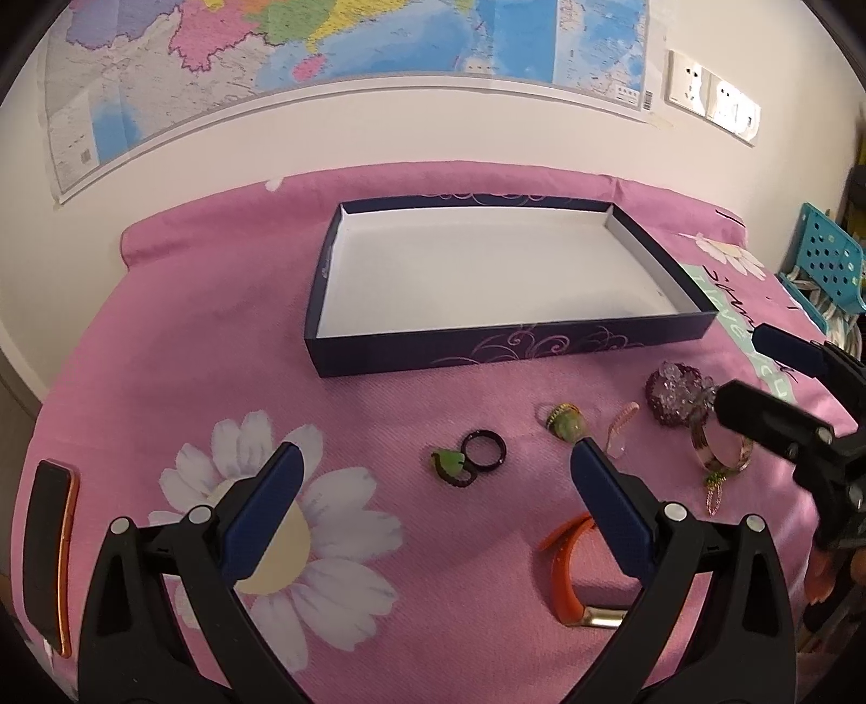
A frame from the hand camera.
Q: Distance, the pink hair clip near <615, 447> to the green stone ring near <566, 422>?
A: 3 centimetres.
